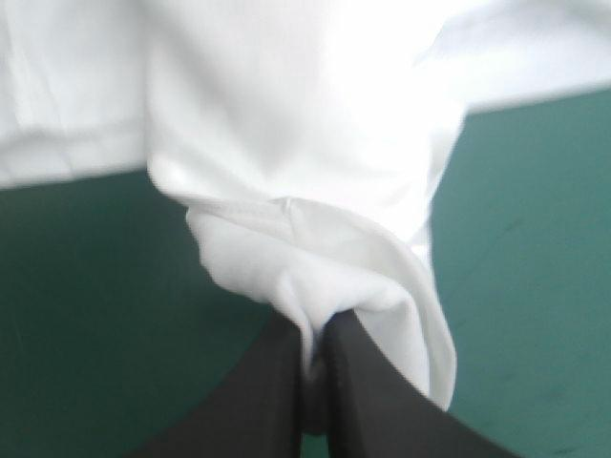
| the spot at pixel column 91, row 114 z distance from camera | 202 mm. |
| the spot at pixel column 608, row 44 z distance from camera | 196 mm. |
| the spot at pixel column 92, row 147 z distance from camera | 205 mm. |
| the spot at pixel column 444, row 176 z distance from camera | 204 mm. |
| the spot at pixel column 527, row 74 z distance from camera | 194 mm. |
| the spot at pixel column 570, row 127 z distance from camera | 203 mm. |
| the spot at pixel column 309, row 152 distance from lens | 168 mm. |
